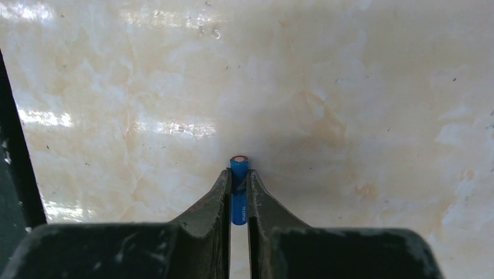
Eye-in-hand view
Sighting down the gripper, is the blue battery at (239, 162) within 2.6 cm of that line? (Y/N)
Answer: Y.
